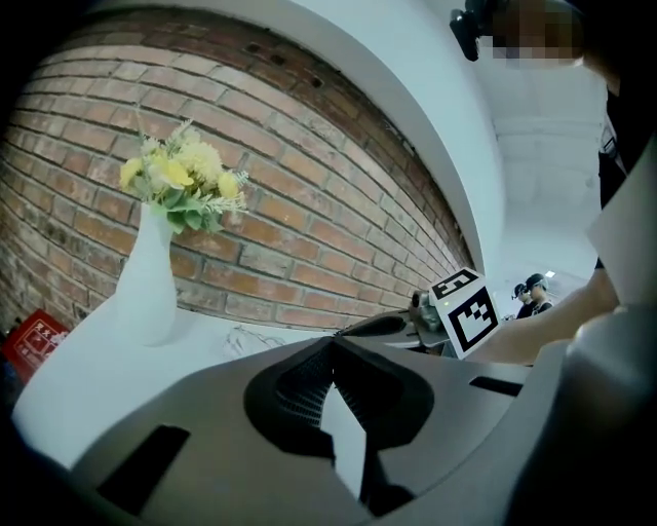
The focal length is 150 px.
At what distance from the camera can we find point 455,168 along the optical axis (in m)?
0.394

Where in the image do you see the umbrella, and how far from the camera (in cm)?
(250, 338), 21.2 cm

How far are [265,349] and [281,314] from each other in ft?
0.555

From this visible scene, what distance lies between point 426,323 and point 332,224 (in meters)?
0.299

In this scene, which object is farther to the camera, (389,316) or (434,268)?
(434,268)

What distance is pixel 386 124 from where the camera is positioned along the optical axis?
0.376m

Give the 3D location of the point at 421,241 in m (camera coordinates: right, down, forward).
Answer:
(0.392, -0.089, 0.603)

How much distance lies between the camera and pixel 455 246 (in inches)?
32.65

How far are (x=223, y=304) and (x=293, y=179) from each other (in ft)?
1.032

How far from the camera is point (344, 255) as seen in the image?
42.3cm

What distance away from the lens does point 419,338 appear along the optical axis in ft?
0.475

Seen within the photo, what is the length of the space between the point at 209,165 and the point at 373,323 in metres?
0.309

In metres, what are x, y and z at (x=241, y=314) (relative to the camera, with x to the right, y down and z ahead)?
(-0.204, 0.122, 0.323)

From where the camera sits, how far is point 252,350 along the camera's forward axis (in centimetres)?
19.9

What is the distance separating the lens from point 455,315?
0.392 feet

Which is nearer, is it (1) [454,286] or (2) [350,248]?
(1) [454,286]

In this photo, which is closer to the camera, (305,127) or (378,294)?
(305,127)

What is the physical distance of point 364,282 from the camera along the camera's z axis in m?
0.488
